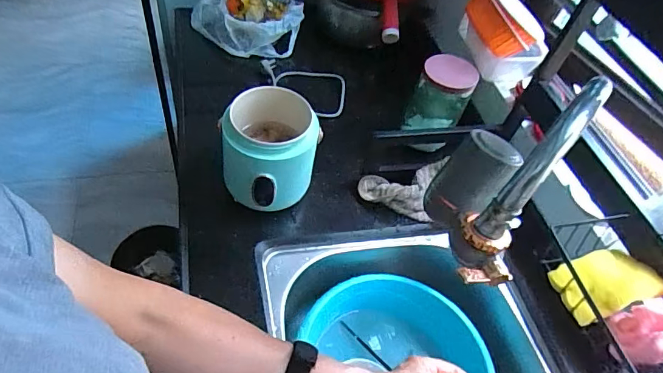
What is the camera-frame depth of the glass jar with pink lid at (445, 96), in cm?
80.3
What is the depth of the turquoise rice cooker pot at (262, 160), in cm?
73.6
